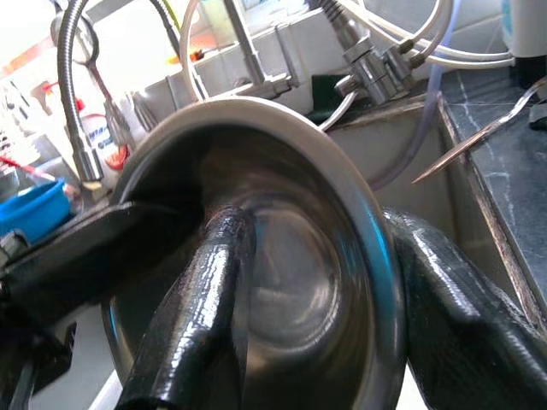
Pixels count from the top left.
Measured in 3D, the distance from the bowl at (x=291, y=272) to the surface at (x=453, y=58) is 33.4 centimetres.
The estimated depth of the bowl at (x=291, y=272) from the camera is 13.8 centimetres.
The surface at (x=315, y=326) and the surface at (x=127, y=227) are 8.3 centimetres apart.
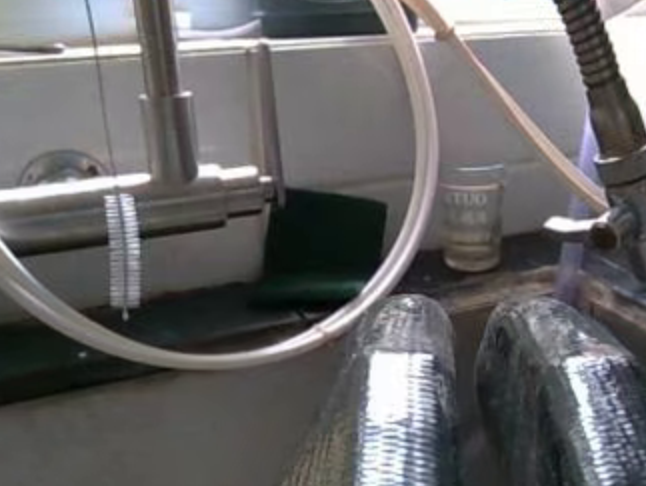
Measured in 3D, the distance from the surface at (x=157, y=9) to the surface at (x=555, y=381) is 32.2 centimetres.
The estimated depth of the faucet at (x=161, y=79) from the camera is 36.4 centimetres.
The faucet at (x=161, y=79) and the surface at (x=305, y=295) are 12.8 centimetres apart.
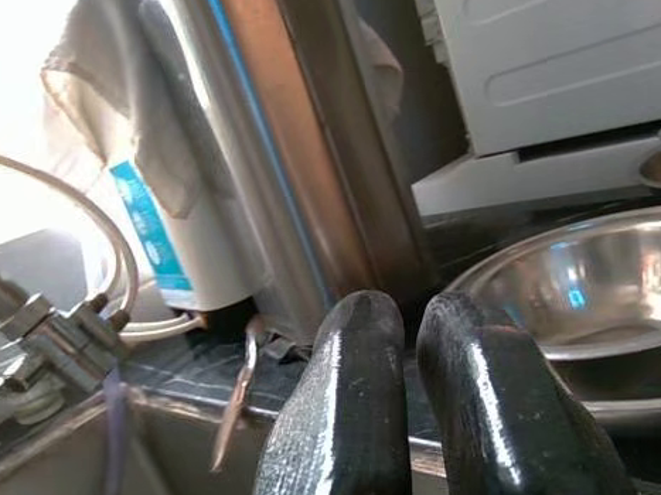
Measured in 3D, the distance from the nested bowls at (x=624, y=280) to the surface at (x=271, y=113) is 20.7 centimetres.
The estimated depth of the nested bowls at (x=624, y=280) from the camera is 25.6 centimetres.
The surface at (x=364, y=296) and the surface at (x=568, y=341) are 19.7 centimetres apart.
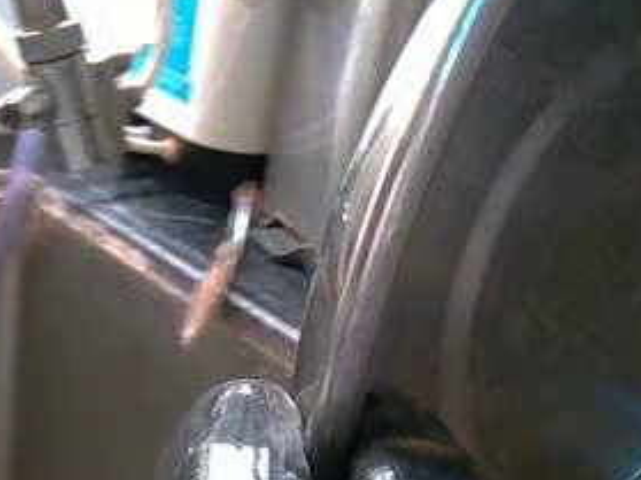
Measured in 3D, the distance from the surface at (x=274, y=343) to the surface at (x=373, y=262) is 28.8 centimetres.
The estimated depth of the surface at (x=295, y=49) from the camera is 43.9 centimetres.
The surface at (x=175, y=171) and the surface at (x=295, y=49) are 11.5 centimetres apart.
